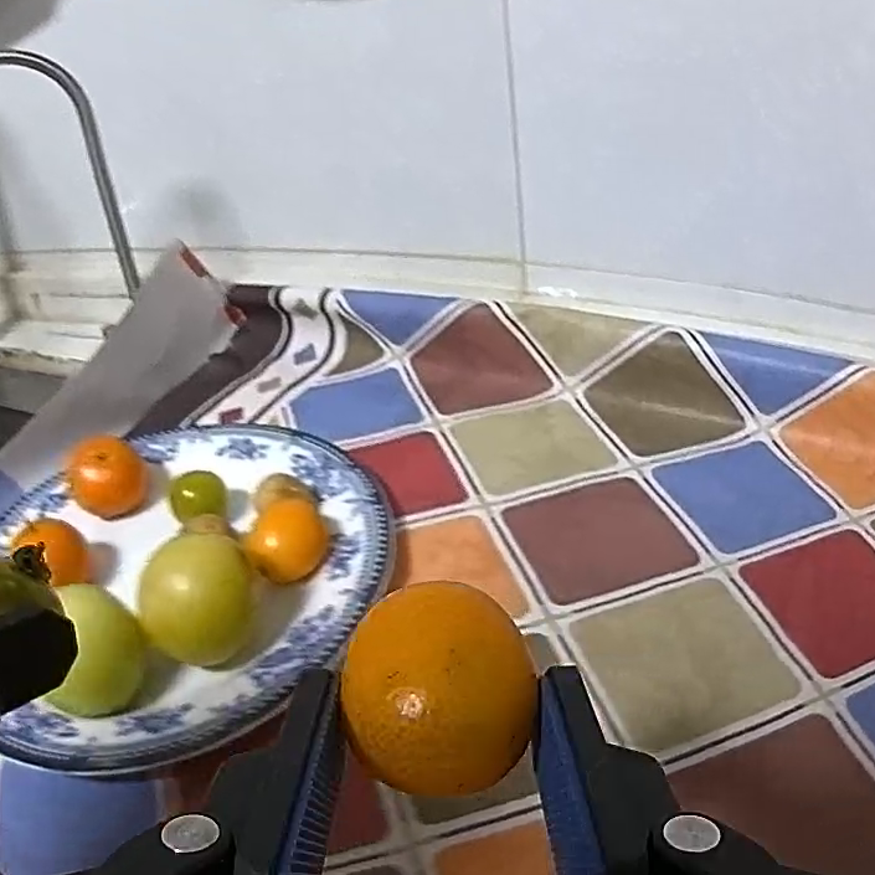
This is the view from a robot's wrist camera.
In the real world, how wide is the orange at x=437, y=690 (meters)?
0.030 m
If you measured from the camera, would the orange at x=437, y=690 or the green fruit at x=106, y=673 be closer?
The orange
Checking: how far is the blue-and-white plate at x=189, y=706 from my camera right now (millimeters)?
261 mm
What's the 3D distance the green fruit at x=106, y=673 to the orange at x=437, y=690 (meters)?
0.193 m
